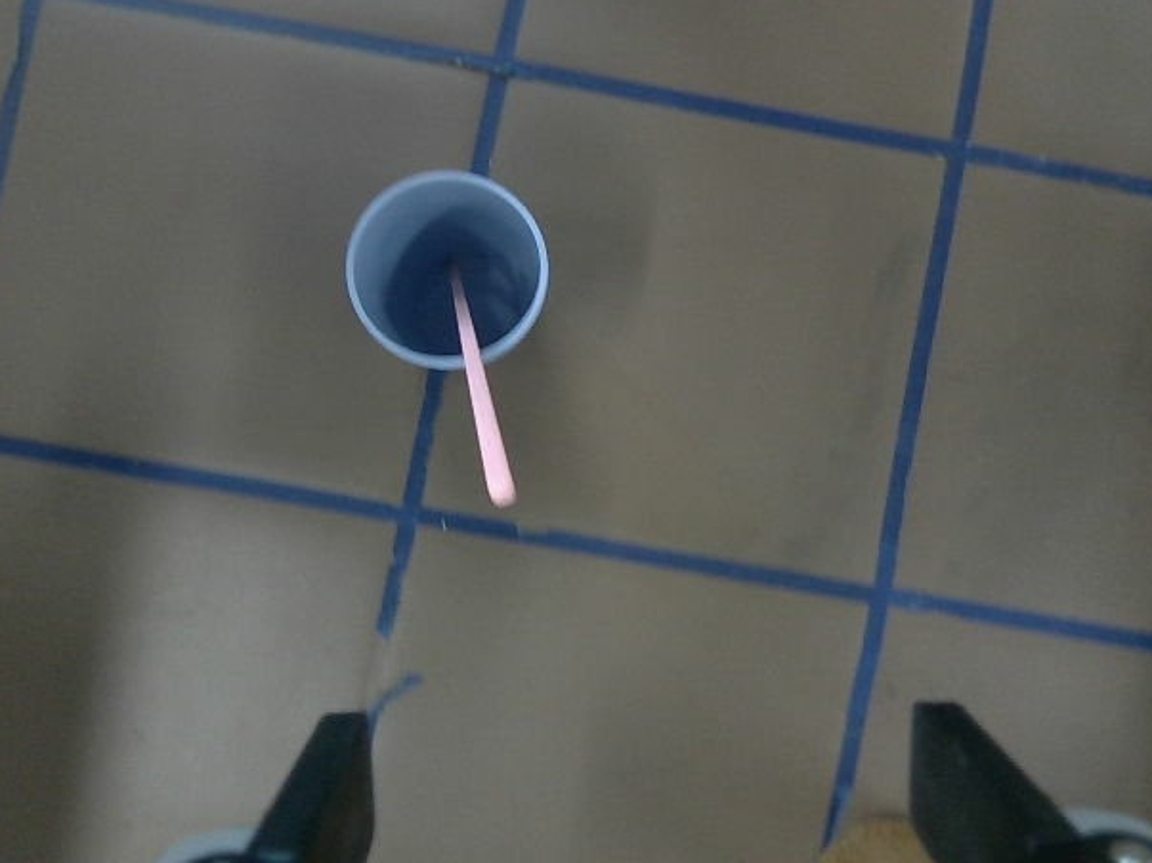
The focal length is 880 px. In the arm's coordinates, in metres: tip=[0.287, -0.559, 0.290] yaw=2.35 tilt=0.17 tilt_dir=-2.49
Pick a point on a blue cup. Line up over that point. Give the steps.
Blue cup: at (444, 218)
Going straight down, the gripper lands at: (583, 564)
Error right in the image ≈ -0.063 m
Error up in the image ≈ 0.163 m
Image right, in the arm's axes = (cos(yaw), sin(yaw)) = (cos(2.35), sin(2.35)) = (-0.703, 0.711)
Image up, in the arm's axes = (-sin(yaw), cos(yaw)) = (-0.711, -0.703)
Move = error right × image right + error up × image up = -0.063 × (-0.703, 0.711) + 0.163 × (-0.711, -0.703) = (-0.072, -0.159) m
New position = tip + move = (0.287, -0.559) + (-0.072, -0.159) = (0.215, -0.718) m
Distance to move = √((-0.072)² + (-0.159)²) = 0.175 m
Lined up to begin with (within 0.02 m)? 0.175 ≥ 0.02, so no
